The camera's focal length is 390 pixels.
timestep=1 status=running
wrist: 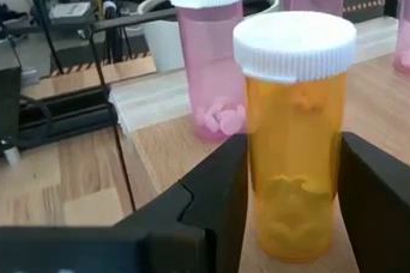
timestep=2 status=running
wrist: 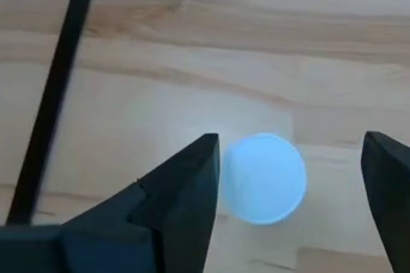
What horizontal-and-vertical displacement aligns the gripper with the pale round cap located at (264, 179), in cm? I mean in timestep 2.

Shift 0.8 centimeters left and 1.0 centimeters down.

